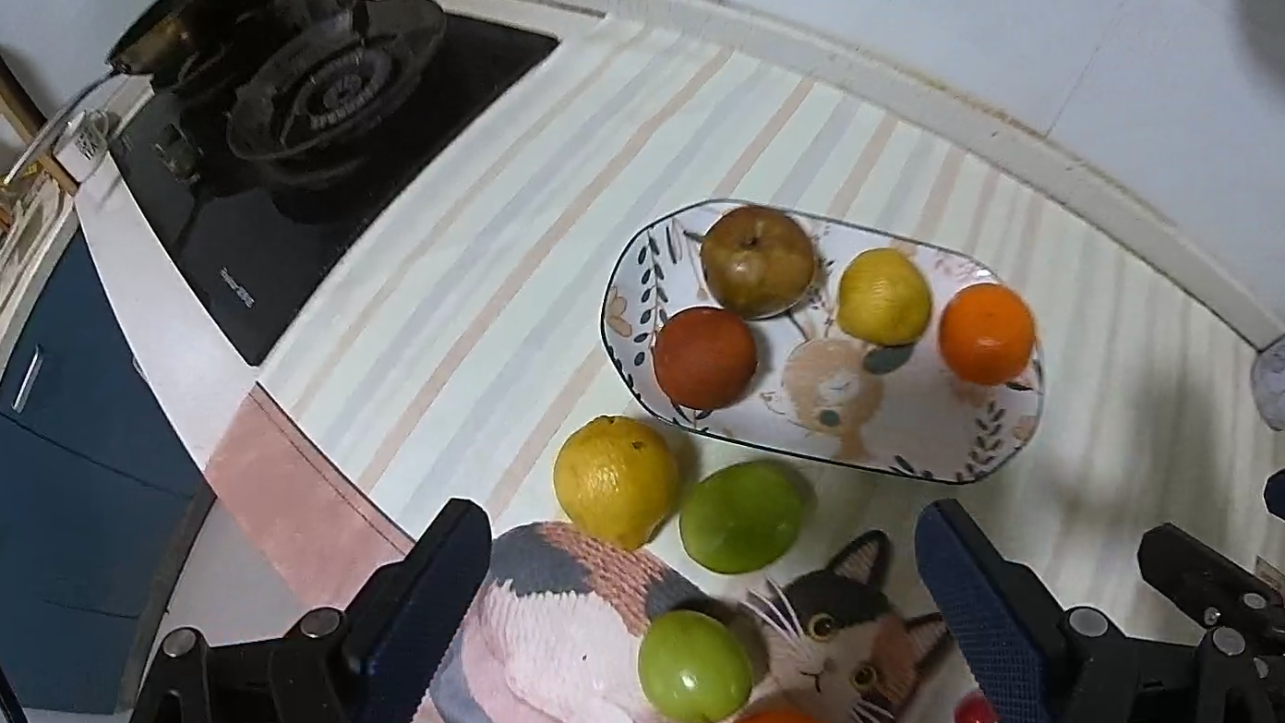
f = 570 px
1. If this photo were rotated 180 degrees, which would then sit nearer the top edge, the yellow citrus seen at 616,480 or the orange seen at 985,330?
the yellow citrus
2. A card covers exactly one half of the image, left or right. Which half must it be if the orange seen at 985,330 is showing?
left
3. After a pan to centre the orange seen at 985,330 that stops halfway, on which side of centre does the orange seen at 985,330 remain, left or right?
right
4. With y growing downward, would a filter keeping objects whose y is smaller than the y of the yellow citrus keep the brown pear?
yes
